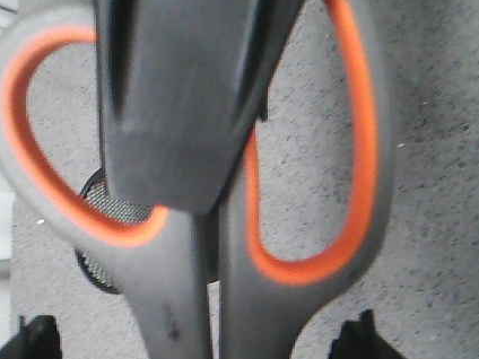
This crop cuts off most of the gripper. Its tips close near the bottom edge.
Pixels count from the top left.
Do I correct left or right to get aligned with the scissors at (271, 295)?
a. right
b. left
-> a. right
